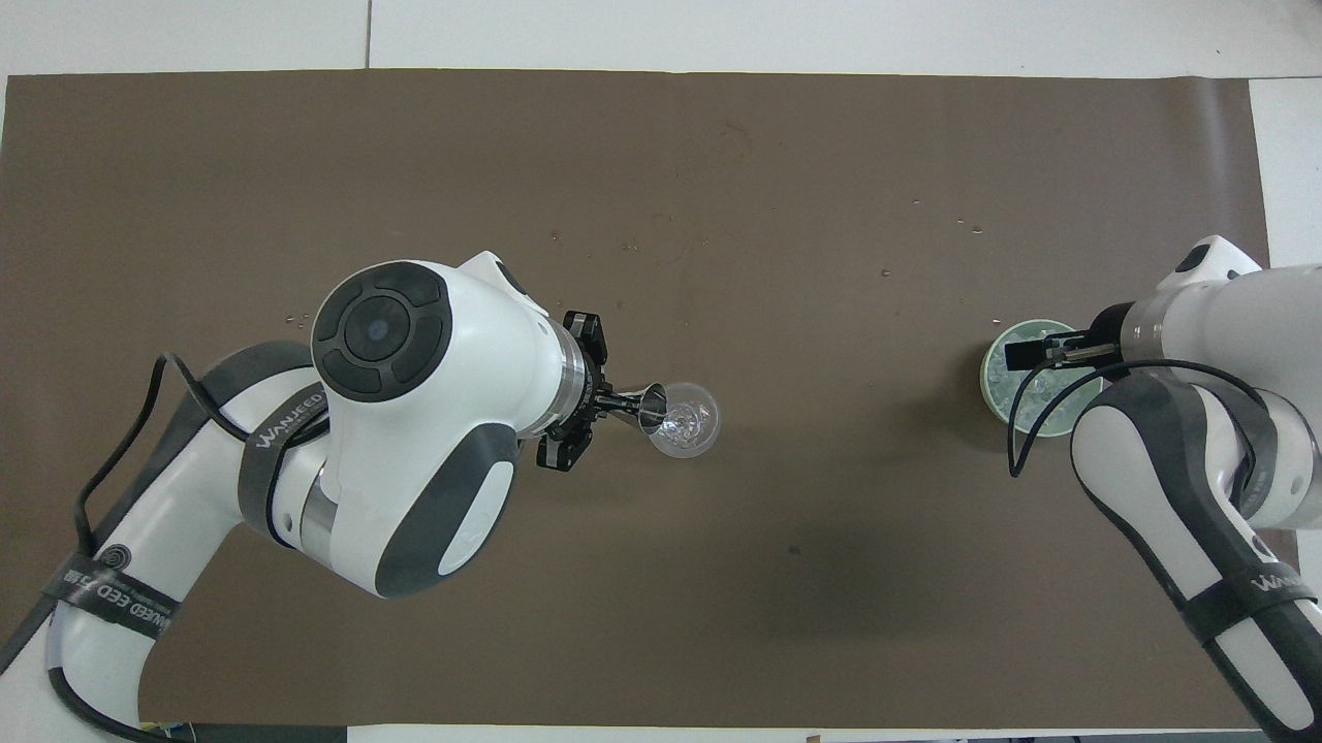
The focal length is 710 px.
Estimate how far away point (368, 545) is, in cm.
34.9
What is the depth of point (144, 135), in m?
0.891
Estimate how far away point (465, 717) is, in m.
0.813
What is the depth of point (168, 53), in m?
0.911
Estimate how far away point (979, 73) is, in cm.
89.6
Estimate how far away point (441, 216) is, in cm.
88.2
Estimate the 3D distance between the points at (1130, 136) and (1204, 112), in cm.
9.8
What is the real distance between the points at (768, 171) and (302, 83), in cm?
60.1
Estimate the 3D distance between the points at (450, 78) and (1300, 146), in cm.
106.8
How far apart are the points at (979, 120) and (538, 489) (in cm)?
71.4
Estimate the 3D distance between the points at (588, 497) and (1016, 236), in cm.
61.6
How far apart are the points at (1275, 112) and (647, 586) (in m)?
0.977
